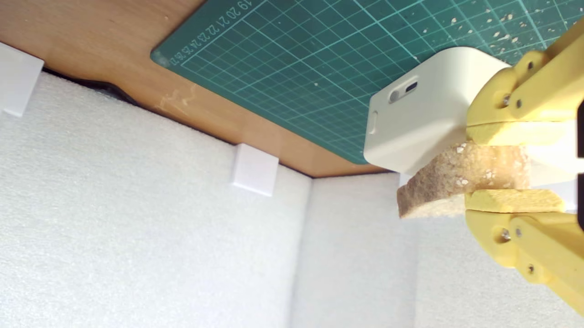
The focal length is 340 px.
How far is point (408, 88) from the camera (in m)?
0.270
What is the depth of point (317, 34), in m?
0.252
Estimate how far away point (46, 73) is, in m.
0.390
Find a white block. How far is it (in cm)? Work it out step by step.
Location: (256, 163)
Opposite edges: (249, 190), (259, 150)
Apparent size = √((259 - 249)² + (190 - 150)²) = 41 px
Real size ≈ 6.7 cm
Depth = focal length · real size / apparent size = 340 · 6.7 / 41 = 55.6 cm
